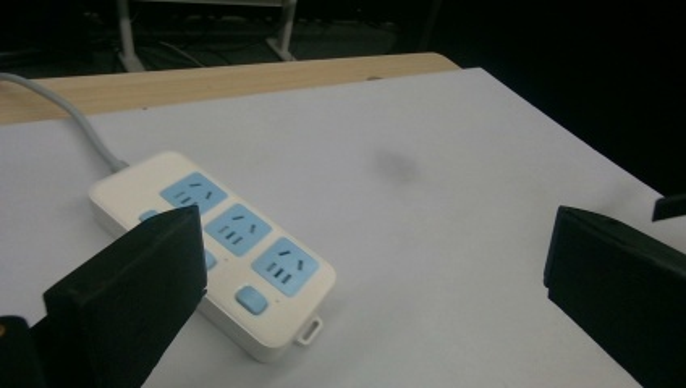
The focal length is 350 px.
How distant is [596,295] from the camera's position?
7.4 cm

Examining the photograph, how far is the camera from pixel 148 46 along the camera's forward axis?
5.308 feet

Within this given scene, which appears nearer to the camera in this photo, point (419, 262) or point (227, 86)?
point (419, 262)

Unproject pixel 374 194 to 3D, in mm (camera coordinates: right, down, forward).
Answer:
(31, 0, 346)

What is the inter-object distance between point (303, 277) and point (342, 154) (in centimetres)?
17.6

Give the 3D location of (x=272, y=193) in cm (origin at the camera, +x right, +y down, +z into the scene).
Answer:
(-6.2, -0.1, 31.0)

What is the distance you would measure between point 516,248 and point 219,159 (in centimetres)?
30.3

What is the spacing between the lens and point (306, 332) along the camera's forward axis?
233 mm

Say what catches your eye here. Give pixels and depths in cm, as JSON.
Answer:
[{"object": "power strip", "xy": [219, 246], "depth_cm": 22.6}]

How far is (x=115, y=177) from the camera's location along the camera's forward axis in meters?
0.240

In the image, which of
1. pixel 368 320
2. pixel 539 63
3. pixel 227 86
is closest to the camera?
pixel 368 320

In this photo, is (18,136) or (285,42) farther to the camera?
(285,42)

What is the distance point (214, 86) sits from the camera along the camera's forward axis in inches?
16.69

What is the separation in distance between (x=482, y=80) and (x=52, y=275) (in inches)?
25.57

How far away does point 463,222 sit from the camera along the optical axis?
1.172 feet

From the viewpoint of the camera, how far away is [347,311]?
25.4cm

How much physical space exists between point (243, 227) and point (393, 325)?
13.0 cm

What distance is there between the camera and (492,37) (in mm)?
1190
